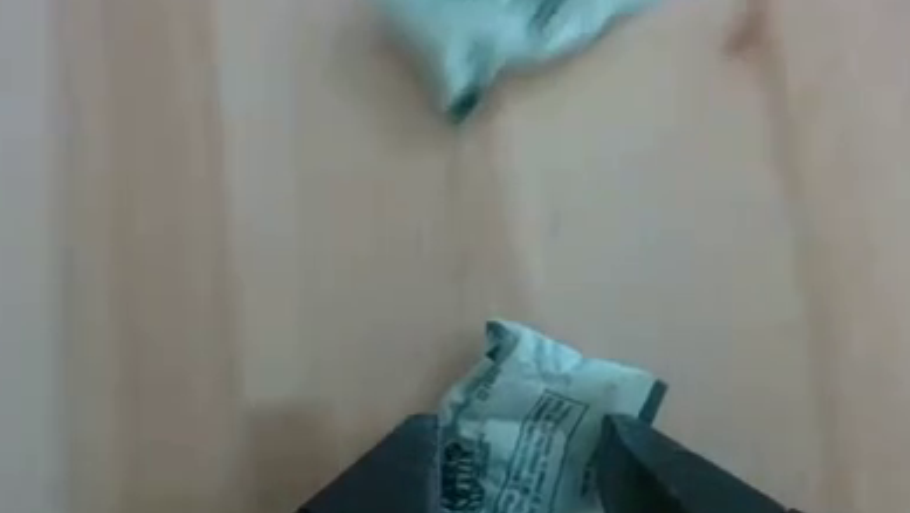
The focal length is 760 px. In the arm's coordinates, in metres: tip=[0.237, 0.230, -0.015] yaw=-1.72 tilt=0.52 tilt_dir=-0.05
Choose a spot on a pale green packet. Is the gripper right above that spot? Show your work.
Pale green packet: at (525, 411)
Where the gripper would land: (539, 455)
Gap right in the picture ≈ -0.002 m
Gap up in the picture ≈ 0.006 m
Picture right, in the arm's axes = (cos(yaw), sin(yaw)) = (cos(-1.72), sin(-1.72)) = (-0.149, -0.989)
Picture up, in the arm's axes = (-sin(yaw), cos(yaw)) = (0.989, -0.149)
Move = gap right × picture right + gap up × picture up = -0.002 × (-0.149, -0.989) + 0.006 × (0.989, -0.149) = (0.006, 0.001) m
Goal = tip + move = (0.237, 0.230) + (0.006, 0.001) = (0.243, 0.231) m
Distance to move = √(0.006² + 0.001²) = 0.006 m
Lined up (within 0.02 m)? 0.006 < 0.02, so yes
